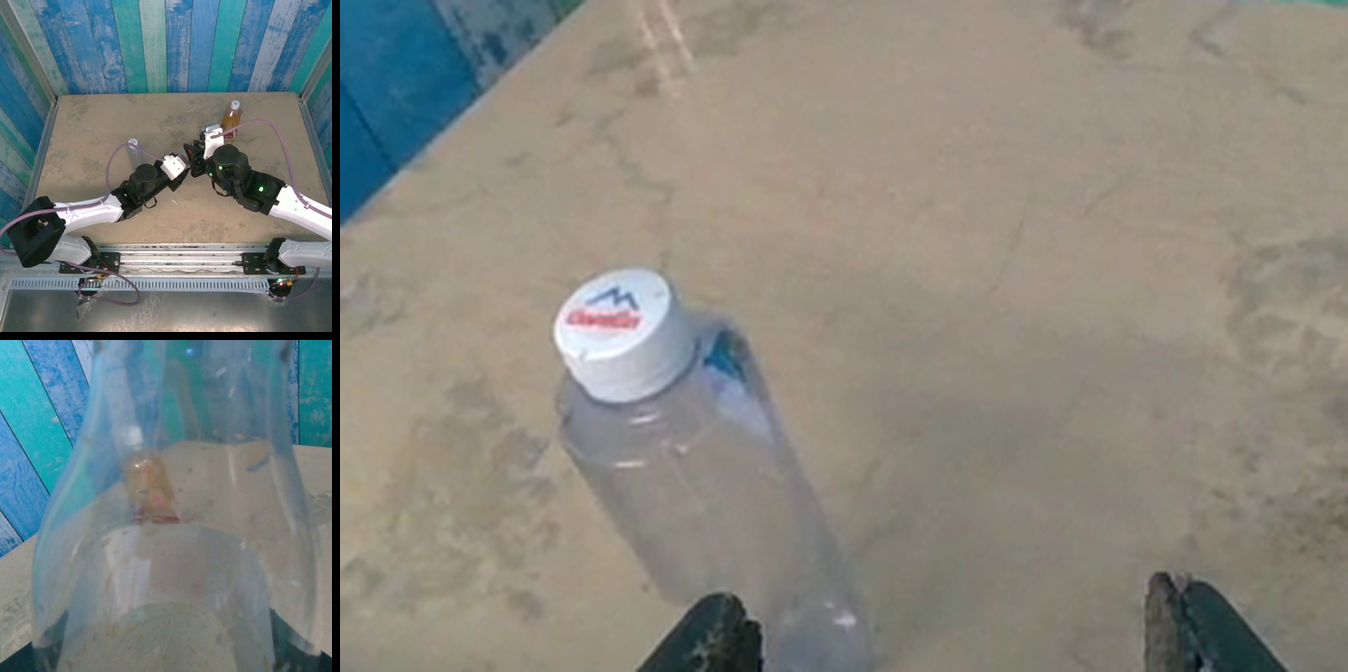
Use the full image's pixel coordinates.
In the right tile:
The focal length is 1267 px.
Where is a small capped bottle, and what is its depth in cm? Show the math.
Position in the image: (708, 509)
Opposite edges: (633, 548), (788, 444)
Apparent size = √((788 − 633)² + (548 − 444)²) = 187 px
Actual size ≈ 5.1 cm
Depth = focal length × actual size / apparent size = 1267 × 5.1 / 187 = 34.6 cm
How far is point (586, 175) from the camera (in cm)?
67.5
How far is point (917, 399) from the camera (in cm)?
51.4
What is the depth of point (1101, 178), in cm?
58.6
